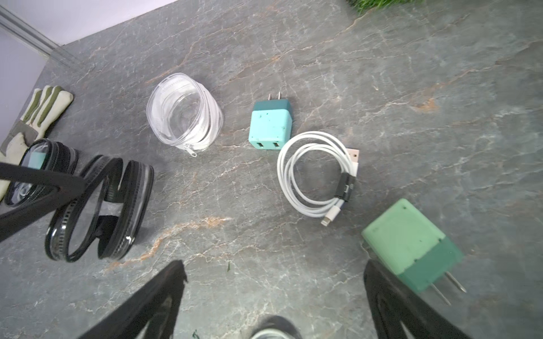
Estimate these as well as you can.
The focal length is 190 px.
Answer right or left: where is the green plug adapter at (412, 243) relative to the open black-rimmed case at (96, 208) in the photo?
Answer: right
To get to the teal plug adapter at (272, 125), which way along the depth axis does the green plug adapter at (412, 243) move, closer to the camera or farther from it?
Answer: farther
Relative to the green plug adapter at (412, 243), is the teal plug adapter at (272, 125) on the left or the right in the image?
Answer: left
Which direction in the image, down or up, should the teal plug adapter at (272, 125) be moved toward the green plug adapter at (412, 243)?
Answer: down
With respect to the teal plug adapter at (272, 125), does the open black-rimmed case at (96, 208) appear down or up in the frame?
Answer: down
